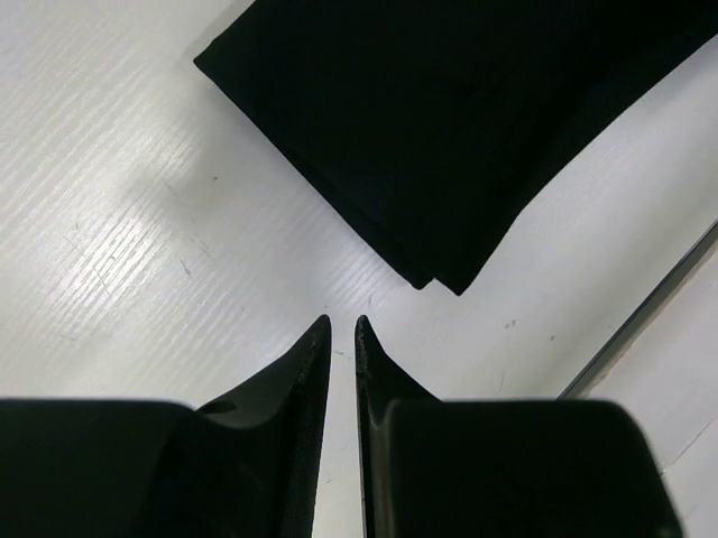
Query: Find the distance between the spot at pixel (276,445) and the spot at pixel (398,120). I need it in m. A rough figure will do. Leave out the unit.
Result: 0.21
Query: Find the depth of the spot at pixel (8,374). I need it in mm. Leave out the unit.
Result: 221
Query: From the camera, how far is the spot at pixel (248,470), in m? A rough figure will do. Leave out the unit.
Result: 0.05
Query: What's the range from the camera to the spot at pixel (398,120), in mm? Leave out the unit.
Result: 234
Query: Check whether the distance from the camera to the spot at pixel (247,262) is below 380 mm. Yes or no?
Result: Yes.
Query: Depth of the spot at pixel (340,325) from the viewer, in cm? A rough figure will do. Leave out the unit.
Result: 27
